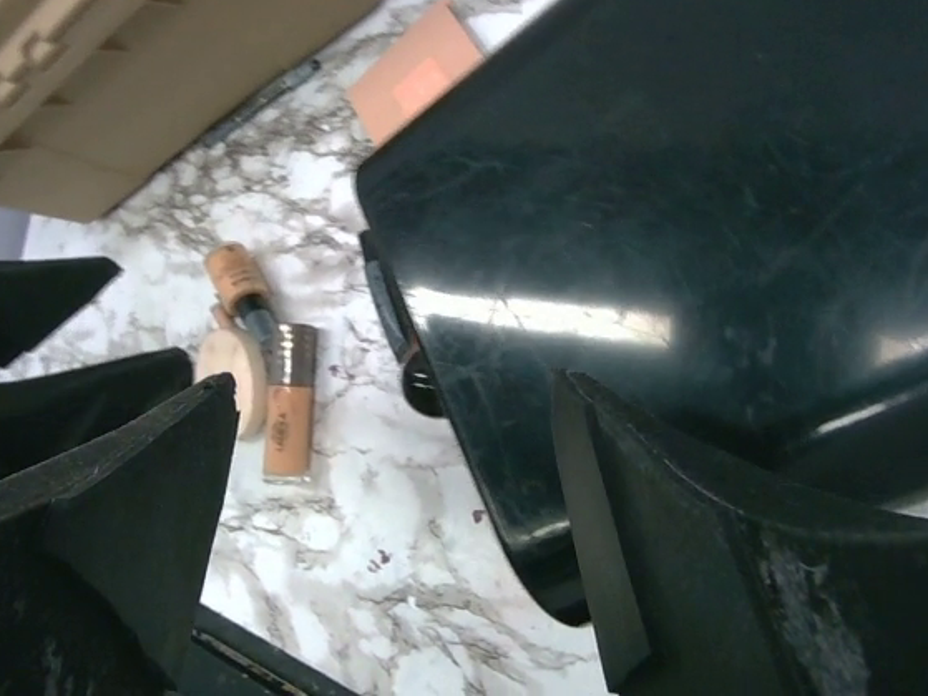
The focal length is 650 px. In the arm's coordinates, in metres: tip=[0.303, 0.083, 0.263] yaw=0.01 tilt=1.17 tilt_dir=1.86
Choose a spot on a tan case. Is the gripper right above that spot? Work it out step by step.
Tan case: at (108, 24)
Going straight down, the gripper lands at: (518, 401)
Gap right in the image ~ -0.289 m
Gap up in the image ~ 0.260 m
Image right, in the arm's axes = (cos(yaw), sin(yaw)) = (cos(0.01), sin(0.01)) = (1.000, 0.010)
Image up, in the arm's axes = (-sin(yaw), cos(yaw)) = (-0.010, 1.000)
Move = gap right * image right + gap up * image up = -0.289 * (1.000, 0.010) + 0.260 * (-0.010, 1.000) = (-0.292, 0.257) m
Target = tip + move = (0.303, 0.083) + (-0.292, 0.257) = (0.011, 0.340) m
Length of the move = sqrt((-0.292)**2 + 0.257**2) = 0.389 m
Lined up (within 0.02 m)? 0.389 >= 0.02, so no
